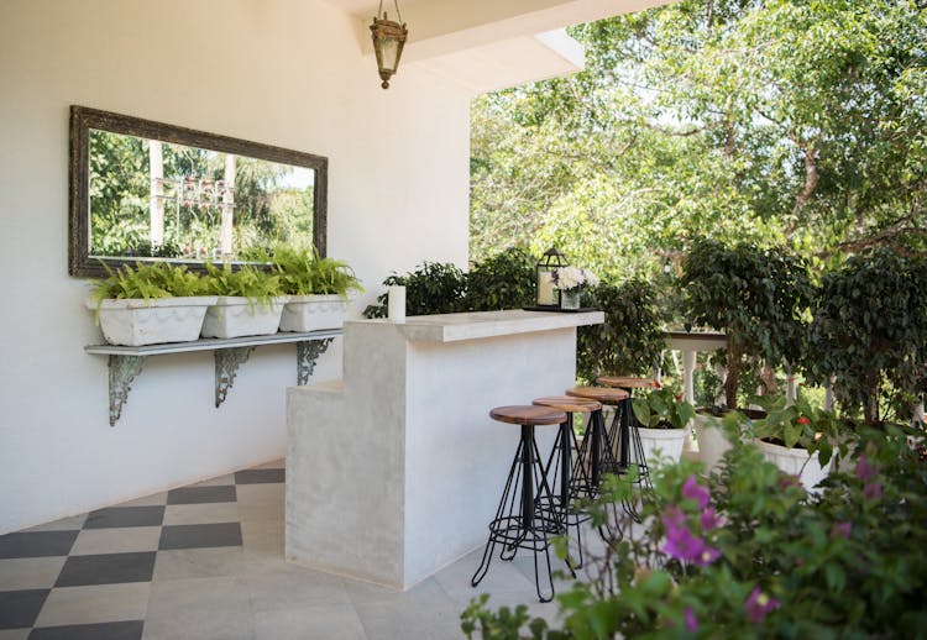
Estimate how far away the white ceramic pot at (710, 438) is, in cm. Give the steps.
Endpoints: (704, 411), (713, 470)
Actual size ≈ 35.6 cm
Apparent size = √((713 - 704)² + (470 - 411)²) = 60 px
Focal length ≈ 790 px
Distance from the camera = focal length · actual size / apparent size = 790 · 35.6 / 60 = 468.7 cm
